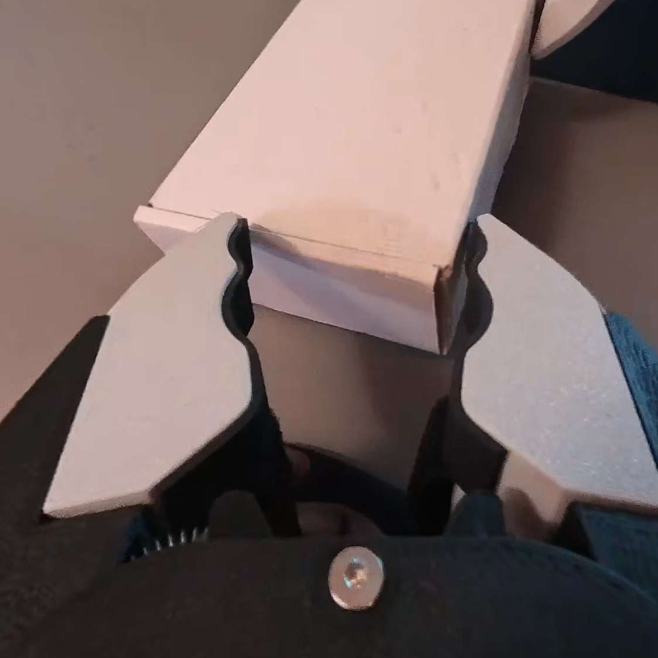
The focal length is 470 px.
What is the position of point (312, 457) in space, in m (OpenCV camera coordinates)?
(-0.004, 0.041, 0.172)

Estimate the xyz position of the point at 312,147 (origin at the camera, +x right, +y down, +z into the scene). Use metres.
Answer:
(-0.005, -0.063, 0.154)

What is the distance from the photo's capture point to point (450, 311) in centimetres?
14.2

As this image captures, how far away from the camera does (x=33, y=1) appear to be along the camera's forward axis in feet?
0.92

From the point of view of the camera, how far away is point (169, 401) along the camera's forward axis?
78 millimetres

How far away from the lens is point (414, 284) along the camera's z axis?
0.13 meters

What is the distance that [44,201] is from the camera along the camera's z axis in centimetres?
22.3

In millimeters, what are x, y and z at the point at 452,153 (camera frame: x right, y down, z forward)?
(40, -57, 141)

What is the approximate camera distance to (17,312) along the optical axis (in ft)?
0.67

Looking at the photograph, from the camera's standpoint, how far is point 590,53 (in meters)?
0.23

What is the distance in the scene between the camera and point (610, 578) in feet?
0.17

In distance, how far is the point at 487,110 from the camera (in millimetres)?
146

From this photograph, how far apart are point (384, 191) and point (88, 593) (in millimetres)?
117
